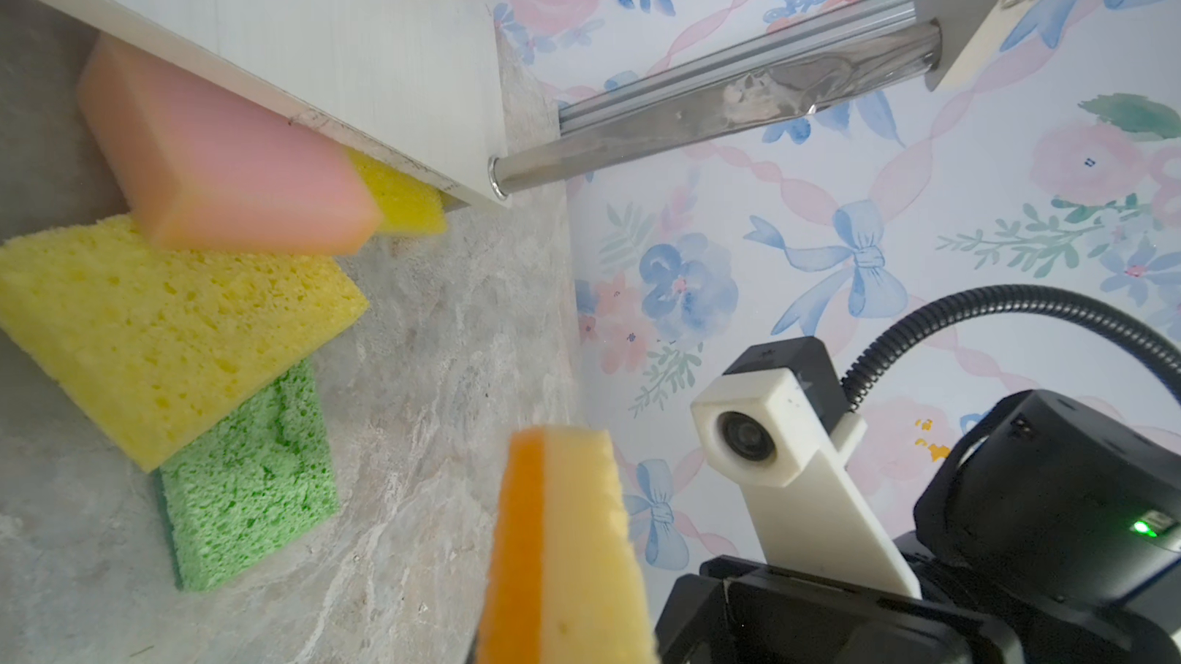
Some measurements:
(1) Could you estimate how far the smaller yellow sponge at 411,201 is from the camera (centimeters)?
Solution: 34.4cm
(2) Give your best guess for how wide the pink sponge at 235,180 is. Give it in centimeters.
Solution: 6.5cm
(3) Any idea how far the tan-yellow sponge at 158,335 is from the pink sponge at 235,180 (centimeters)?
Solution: 6.1cm
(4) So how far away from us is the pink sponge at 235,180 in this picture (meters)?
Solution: 0.190m
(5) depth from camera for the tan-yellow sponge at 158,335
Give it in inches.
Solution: 6.7in
